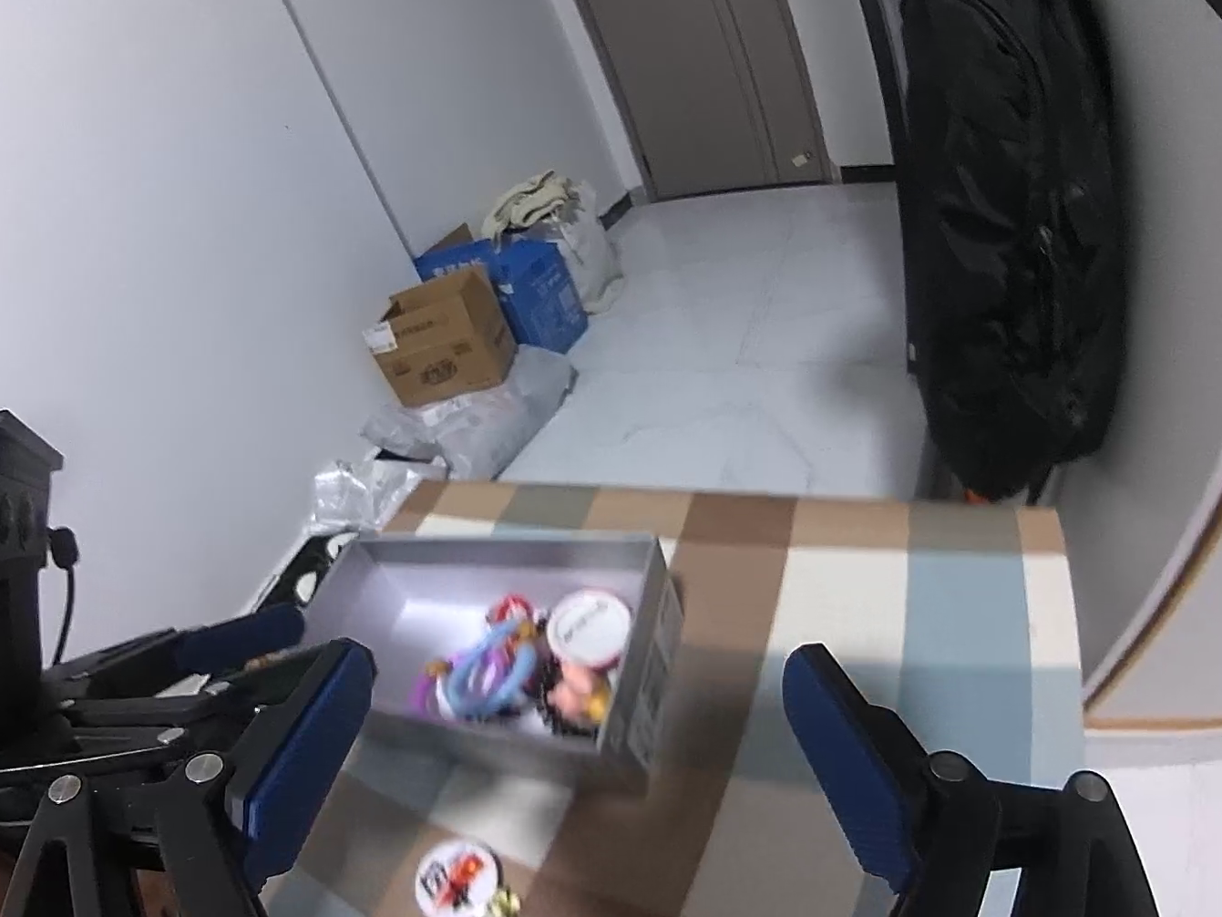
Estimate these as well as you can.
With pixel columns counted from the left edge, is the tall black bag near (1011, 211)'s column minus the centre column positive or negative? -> Positive
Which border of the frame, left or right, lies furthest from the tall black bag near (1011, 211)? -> Left
